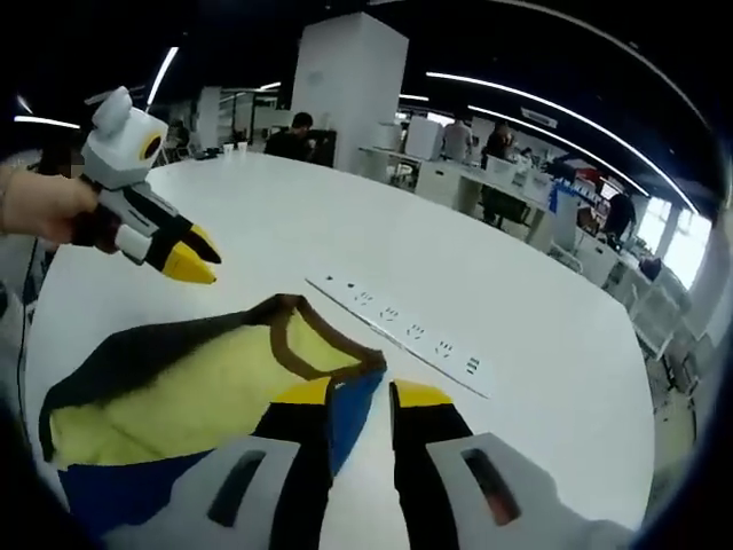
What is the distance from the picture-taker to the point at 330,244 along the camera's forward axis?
1.462ft

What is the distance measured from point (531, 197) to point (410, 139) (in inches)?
48.55

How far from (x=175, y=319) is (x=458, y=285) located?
1.429 feet

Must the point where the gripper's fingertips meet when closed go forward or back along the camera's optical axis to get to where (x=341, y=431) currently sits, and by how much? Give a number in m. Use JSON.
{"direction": "forward", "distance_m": 0.047}

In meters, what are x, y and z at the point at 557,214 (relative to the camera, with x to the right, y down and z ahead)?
(1.379, -0.428, 1.272)

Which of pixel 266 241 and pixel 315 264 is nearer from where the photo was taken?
pixel 315 264

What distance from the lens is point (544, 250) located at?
1425mm

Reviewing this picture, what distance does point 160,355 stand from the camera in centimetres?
17.6

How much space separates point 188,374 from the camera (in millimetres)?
181

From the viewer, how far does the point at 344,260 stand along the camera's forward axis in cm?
40.9

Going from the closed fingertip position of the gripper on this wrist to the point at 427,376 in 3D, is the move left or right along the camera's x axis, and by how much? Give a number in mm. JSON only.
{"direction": "right", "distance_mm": 60}

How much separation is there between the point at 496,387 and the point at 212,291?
39.1 cm

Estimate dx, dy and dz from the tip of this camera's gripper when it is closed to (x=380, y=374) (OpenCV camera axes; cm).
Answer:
(0.7, 4.3, 10.1)

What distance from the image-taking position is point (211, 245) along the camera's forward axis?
0.656 feet

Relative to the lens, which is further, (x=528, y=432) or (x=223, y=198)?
(x=223, y=198)

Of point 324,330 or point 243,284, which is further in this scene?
point 243,284

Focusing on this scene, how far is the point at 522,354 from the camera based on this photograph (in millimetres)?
275

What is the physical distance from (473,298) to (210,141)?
619.6cm

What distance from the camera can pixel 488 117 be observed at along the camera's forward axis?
4.37 meters

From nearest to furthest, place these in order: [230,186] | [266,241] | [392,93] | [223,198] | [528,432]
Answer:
[528,432], [266,241], [223,198], [230,186], [392,93]

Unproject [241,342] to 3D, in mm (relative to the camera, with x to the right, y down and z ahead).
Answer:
(-133, 73, 235)

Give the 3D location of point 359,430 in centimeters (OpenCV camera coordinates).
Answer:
(-0.3, 13.5, 18.0)

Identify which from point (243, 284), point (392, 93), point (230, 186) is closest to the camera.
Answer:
point (243, 284)

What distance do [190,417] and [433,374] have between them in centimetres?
25.3

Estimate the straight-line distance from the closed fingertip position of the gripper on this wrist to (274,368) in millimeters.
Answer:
142

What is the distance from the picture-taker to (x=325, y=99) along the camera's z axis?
7.657ft

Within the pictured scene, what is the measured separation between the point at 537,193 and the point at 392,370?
6.918ft
